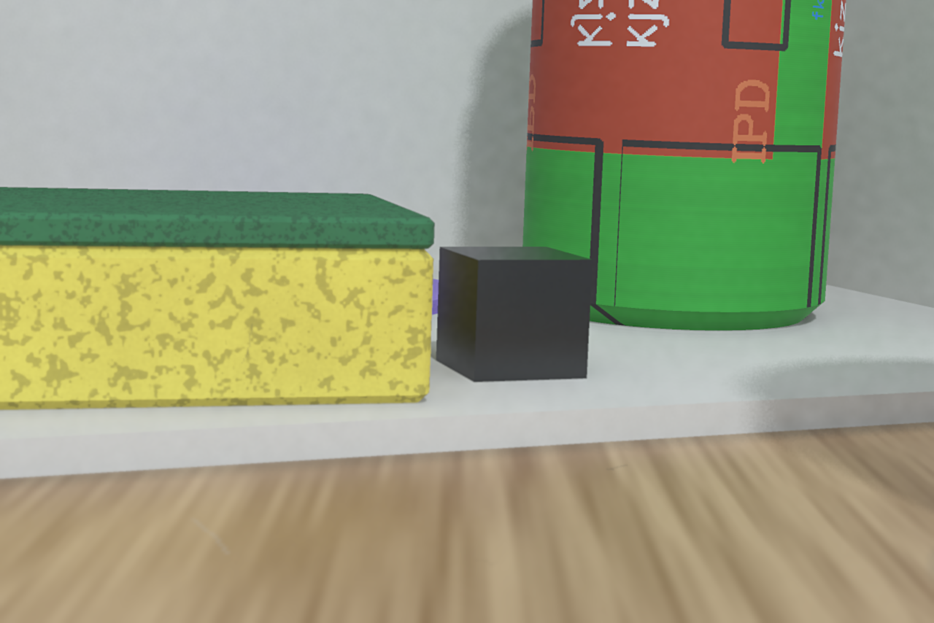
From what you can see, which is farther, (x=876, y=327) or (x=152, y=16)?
(x=152, y=16)

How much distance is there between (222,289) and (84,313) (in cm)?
2.5

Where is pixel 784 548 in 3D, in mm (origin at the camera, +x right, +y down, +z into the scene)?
(49, 36, 228)

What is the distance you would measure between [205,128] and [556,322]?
0.200m

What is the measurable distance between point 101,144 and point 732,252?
0.204 metres

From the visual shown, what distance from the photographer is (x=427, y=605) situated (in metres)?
0.196

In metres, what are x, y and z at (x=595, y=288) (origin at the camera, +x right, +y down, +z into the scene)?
(0.035, -0.006, 0.399)

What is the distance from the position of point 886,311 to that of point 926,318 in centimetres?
1.4

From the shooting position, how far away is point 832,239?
510mm

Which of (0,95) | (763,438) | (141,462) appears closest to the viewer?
(141,462)

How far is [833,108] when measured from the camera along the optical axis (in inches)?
16.04

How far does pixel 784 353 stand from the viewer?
367 millimetres

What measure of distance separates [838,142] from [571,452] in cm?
26.0

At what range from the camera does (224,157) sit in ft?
1.583

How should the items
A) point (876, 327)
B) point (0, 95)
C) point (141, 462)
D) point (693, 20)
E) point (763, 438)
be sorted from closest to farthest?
point (141, 462) < point (763, 438) < point (693, 20) < point (876, 327) < point (0, 95)

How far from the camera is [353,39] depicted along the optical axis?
493 millimetres

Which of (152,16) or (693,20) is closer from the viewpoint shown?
(693,20)

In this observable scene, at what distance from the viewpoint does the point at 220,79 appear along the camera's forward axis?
0.478m

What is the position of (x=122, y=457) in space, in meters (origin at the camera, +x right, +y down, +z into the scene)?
(-0.060, 0.026, 0.259)

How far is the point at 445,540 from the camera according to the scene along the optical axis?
0.226m

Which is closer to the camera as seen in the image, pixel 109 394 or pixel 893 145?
pixel 109 394

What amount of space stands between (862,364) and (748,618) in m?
0.172

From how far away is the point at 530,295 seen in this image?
1.039ft
